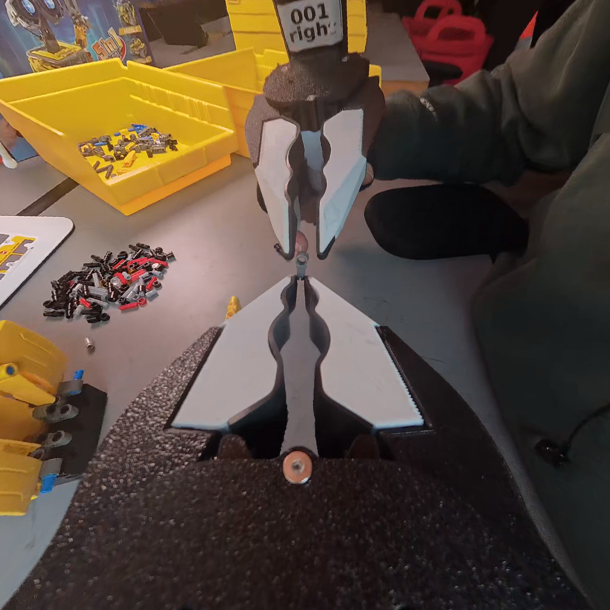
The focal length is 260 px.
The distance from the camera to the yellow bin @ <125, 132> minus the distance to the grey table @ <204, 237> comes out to 17.8cm.
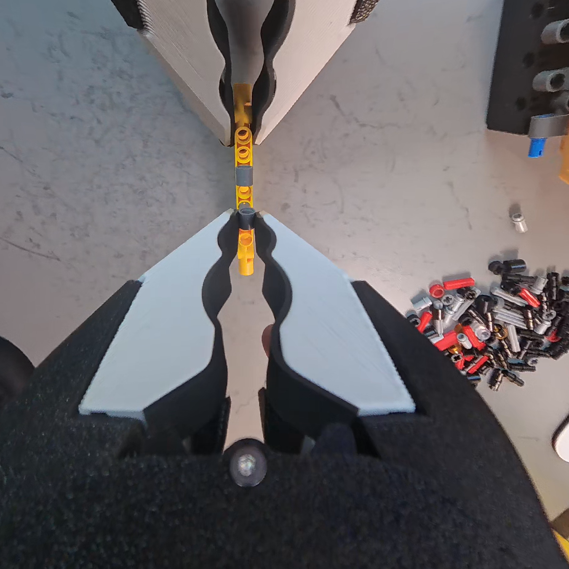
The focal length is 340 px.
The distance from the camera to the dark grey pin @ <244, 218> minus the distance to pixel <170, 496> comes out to 9.3cm.
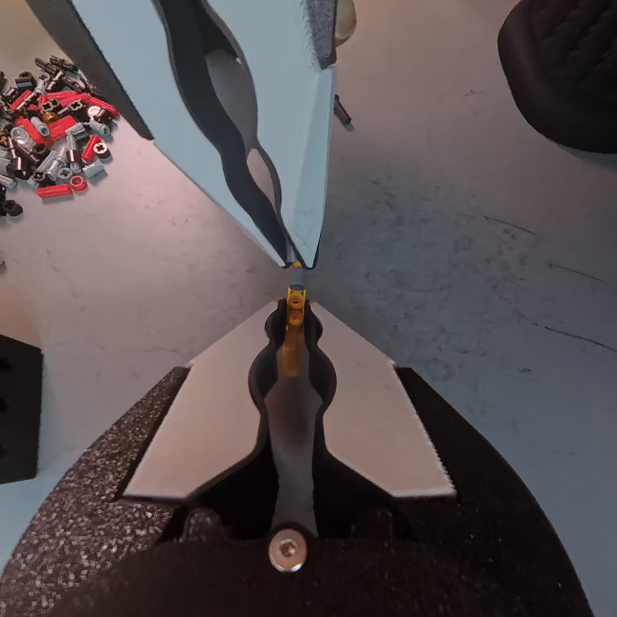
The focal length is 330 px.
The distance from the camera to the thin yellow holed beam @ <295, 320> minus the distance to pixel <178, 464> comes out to 7.3cm.
